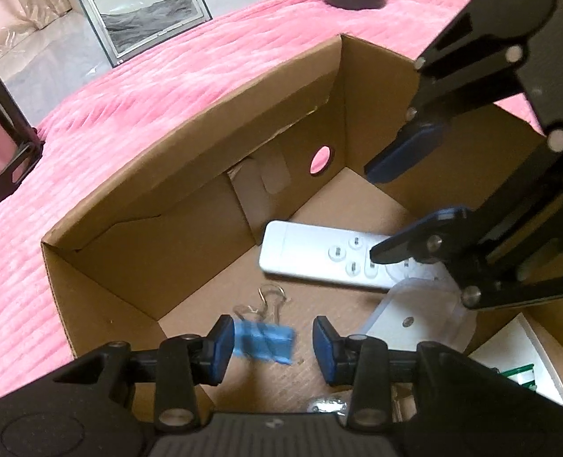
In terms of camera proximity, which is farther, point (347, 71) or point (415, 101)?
point (347, 71)

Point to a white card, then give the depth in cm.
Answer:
(522, 360), 17.1 cm

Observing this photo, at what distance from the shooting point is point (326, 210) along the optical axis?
0.865 feet

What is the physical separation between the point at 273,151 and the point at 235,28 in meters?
0.391

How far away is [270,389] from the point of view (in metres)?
0.199

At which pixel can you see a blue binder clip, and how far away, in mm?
[266,342], 204 mm

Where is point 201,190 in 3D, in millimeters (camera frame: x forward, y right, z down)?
(178, -44, -21)

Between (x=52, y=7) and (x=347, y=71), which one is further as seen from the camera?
(x=52, y=7)

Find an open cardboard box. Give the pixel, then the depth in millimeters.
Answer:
(215, 137), 161 millimeters

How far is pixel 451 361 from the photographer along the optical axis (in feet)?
0.252

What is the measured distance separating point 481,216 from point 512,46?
6.5 cm

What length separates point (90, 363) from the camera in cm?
7.4

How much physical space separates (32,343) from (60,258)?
177 mm

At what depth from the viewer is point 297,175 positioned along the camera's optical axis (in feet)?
0.763

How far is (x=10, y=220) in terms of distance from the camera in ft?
1.057

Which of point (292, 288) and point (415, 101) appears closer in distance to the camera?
point (415, 101)

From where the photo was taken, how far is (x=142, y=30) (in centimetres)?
49.0

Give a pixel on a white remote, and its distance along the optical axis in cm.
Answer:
(313,253), 22.7 cm

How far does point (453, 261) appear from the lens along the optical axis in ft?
0.369

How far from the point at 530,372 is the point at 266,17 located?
58.2cm

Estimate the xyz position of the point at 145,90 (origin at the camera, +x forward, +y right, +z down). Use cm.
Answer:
(38.5, -17.7, -18.3)
